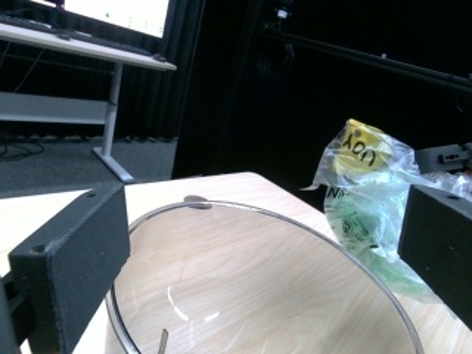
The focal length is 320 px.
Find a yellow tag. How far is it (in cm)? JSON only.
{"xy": [365, 152], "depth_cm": 30.5}
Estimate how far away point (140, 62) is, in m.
1.75
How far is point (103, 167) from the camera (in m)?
2.09
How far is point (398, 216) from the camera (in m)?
0.27
